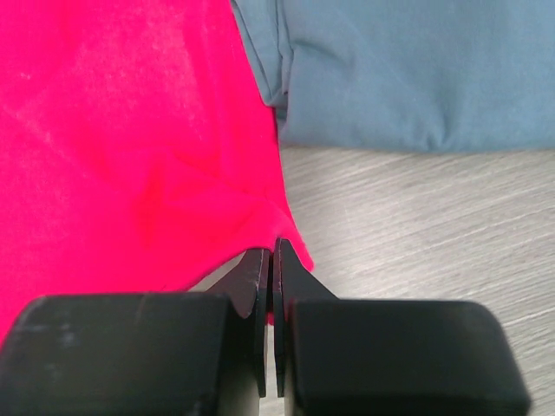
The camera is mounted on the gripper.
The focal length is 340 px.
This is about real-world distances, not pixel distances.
Operator: how far apart the spot at [301, 16] and the spot at [496, 326]
Round it. Say it as you would aloud.
Robot: Twenty-two centimetres
Operator: need distance the spot at [310, 145] to the spot at [123, 105]
Round it. Say it as you would aloud.
Robot: Twelve centimetres
Operator: please estimate depth for the spot at [123, 105]
Round it. Say it as you would aloud.
Robot: Twenty-two centimetres
Operator: How far would I have to move to get from the spot at [448, 96] to the spot at [370, 46] in a straight line? Round it. Say it as you would aloud.
Robot: Six centimetres
Operator: How much distance separates the camera from the spot at [310, 145]? Round it. Say it as you would aloud.
Robot: Twenty-one centimetres
Operator: Depth estimate for the spot at [496, 326], please. Round it. Say it as you would aloud.
Robot: Three centimetres
Operator: Estimate the distance between the camera and the spot at [127, 31]. Round it. Say it as you would aloud.
Robot: Twenty-two centimetres
